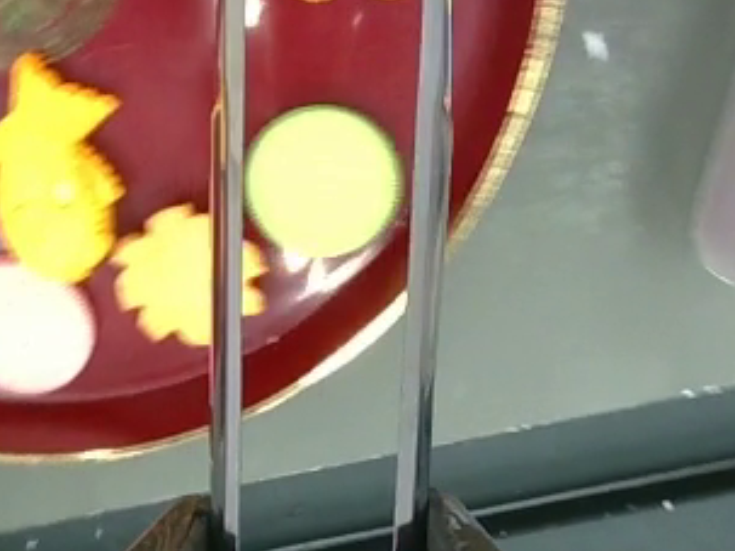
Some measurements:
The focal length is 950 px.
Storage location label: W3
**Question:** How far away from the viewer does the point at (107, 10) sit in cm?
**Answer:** Approx. 27.4 cm.

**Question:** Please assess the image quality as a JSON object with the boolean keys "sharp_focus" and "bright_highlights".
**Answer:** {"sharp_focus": false, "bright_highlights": true}

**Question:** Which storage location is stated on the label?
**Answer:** The stated storage location is W3.

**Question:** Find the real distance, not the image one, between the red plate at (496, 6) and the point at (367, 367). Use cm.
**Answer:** Approx. 11.7 cm.

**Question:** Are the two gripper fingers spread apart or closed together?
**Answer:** Spread apart

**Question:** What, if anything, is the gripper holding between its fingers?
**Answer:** Nothing

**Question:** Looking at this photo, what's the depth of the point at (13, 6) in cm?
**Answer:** Approx. 27.2 cm.

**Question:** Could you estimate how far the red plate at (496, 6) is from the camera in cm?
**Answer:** Approx. 27.5 cm.

